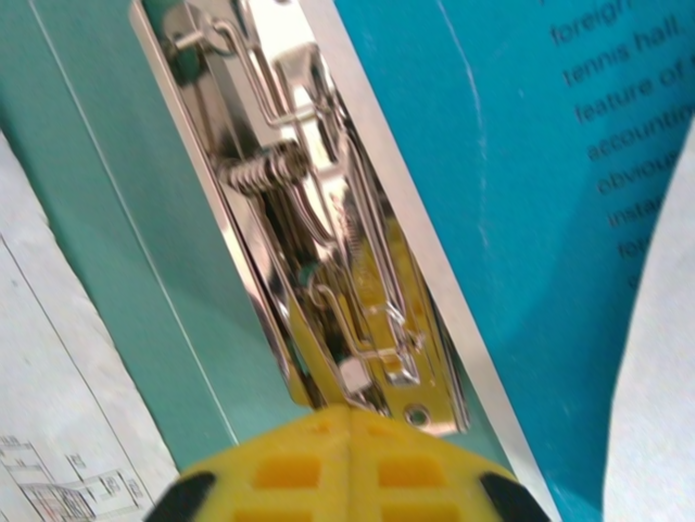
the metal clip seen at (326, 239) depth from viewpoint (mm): 83
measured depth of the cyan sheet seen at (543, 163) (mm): 72
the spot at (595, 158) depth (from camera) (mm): 71
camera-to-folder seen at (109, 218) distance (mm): 89
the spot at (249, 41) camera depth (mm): 72
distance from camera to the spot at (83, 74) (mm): 80
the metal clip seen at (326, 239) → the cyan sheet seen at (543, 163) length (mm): 41
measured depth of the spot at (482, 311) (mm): 83
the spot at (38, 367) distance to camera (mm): 105
